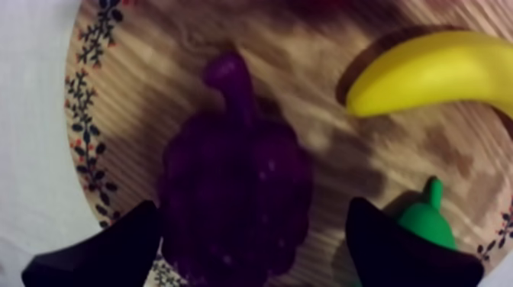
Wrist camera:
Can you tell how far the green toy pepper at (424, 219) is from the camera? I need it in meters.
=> 0.132 m.
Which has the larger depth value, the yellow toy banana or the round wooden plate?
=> The round wooden plate.
